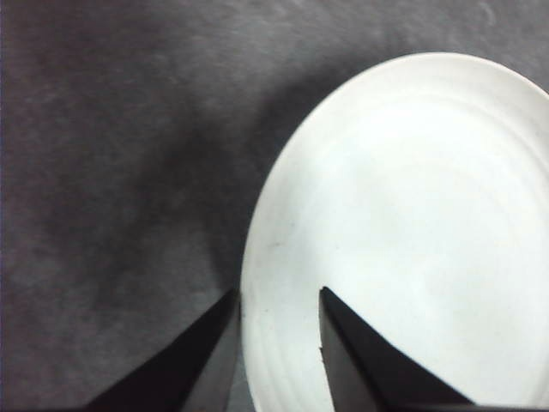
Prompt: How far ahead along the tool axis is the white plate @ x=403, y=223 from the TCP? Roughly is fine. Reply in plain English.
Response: Ignoring sideways offset, the white plate @ x=403, y=223 is ahead of the fingertips along the gripper's axis by 6 centimeters.

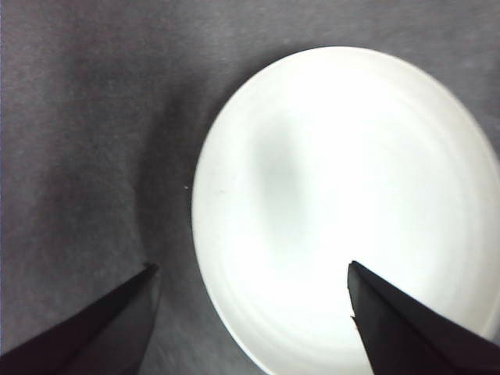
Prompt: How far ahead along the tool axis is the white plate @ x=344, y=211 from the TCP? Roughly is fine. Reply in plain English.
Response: Ignoring sideways offset, the white plate @ x=344, y=211 is ahead of the fingertips along the gripper's axis by 10 centimeters.

